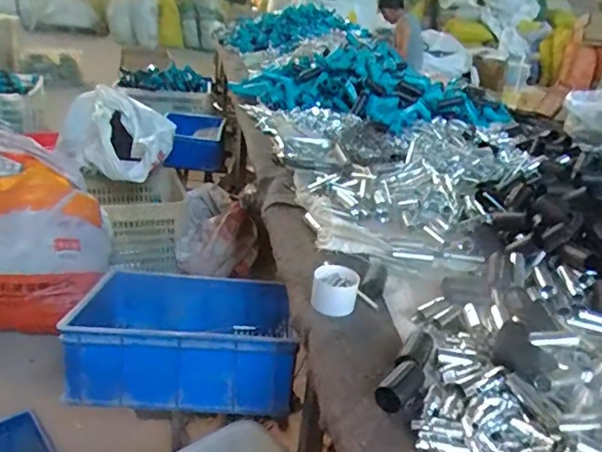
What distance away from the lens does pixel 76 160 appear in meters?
1.80

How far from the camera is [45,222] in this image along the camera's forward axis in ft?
4.77

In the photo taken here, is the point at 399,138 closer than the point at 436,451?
No

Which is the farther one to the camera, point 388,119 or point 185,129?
point 185,129

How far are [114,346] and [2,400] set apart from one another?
2.579ft

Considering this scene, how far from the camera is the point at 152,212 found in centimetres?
175.7

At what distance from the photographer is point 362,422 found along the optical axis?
1.860 ft

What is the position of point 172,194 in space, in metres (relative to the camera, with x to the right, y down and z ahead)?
(-0.550, -0.137, 2.243)

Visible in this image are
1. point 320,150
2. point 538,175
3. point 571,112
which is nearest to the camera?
point 538,175

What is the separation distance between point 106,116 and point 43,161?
296 millimetres

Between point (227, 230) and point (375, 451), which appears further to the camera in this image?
point (227, 230)

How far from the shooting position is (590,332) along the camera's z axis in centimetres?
76.4

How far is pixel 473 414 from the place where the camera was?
22.31 inches

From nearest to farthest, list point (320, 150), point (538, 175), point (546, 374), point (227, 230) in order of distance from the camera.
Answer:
point (546, 374)
point (538, 175)
point (320, 150)
point (227, 230)

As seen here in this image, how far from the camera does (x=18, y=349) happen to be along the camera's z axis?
1.45 meters

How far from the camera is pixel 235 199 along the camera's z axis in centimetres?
205.9

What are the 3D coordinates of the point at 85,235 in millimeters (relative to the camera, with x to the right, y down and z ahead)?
(-632, 28, 1538)

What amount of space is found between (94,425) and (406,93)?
4.873 ft

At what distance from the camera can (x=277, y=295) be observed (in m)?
1.16

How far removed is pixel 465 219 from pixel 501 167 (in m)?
0.43

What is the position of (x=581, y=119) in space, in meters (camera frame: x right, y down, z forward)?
(1.371, -0.523, 2.567)

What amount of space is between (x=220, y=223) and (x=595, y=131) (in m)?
1.92

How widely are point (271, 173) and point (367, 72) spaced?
2.761 ft
